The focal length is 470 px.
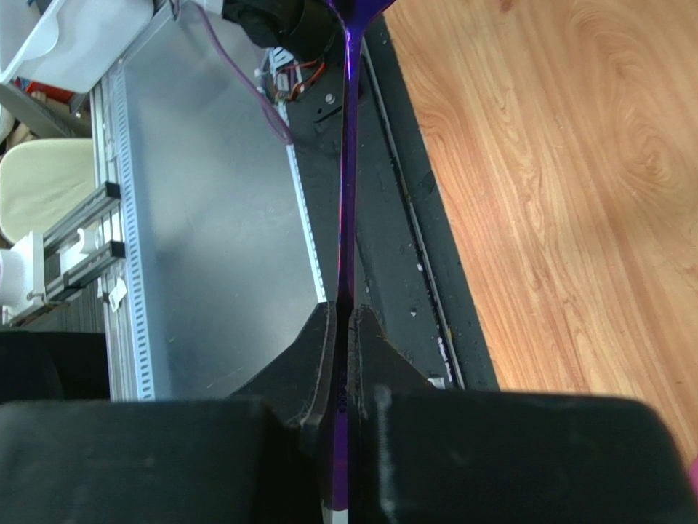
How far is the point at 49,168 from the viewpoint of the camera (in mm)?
1245

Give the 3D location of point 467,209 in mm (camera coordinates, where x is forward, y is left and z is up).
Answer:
(436, -110, 48)

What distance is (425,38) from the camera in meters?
0.482

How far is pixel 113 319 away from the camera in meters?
0.782

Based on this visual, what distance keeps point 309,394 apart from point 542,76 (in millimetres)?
416

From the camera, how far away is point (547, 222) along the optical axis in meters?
0.394

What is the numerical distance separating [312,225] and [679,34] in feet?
1.204

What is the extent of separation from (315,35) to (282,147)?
135 millimetres

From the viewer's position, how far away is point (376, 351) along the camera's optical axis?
0.102 m

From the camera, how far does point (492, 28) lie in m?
0.439

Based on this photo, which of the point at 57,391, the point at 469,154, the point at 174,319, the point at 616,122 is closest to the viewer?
the point at 616,122

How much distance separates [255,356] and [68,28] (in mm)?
637

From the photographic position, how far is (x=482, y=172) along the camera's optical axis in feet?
1.415

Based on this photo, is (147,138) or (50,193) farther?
(50,193)

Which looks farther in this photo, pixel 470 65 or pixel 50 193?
pixel 50 193

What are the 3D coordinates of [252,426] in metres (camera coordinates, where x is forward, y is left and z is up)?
(0.037, 0.008, -0.013)

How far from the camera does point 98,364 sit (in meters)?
0.814

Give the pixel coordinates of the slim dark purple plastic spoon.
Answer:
[346,164]
